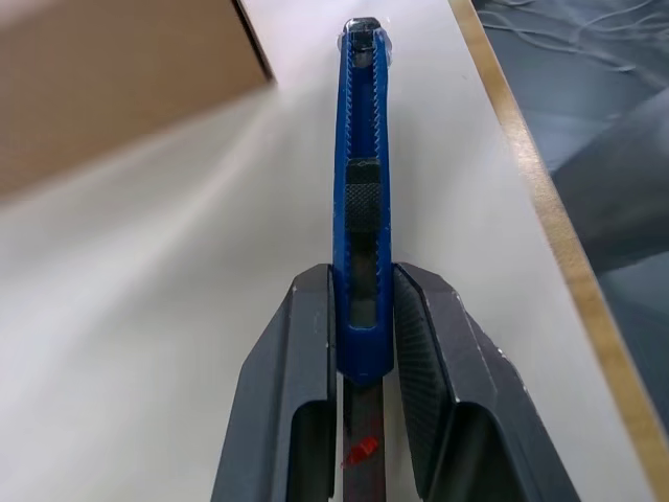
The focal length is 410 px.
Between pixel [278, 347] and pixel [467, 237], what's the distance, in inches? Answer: 2.7 in
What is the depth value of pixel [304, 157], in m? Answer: 0.150 m
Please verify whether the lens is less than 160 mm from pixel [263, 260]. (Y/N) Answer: Y
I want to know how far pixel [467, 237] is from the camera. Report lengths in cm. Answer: 11.5 cm
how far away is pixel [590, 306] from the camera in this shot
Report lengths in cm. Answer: 9.9 cm
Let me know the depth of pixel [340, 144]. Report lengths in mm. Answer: 113 mm
